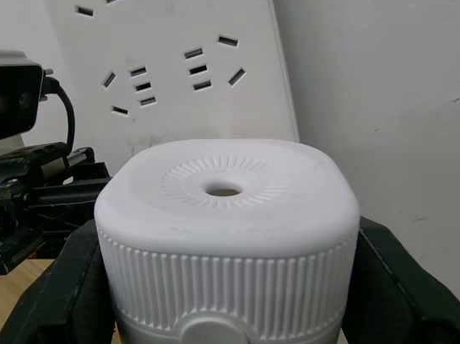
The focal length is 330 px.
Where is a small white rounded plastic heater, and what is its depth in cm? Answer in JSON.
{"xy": [227, 236], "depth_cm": 5.9}
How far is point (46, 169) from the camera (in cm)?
16.9
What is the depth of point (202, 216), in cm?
6.4
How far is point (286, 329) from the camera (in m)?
0.063
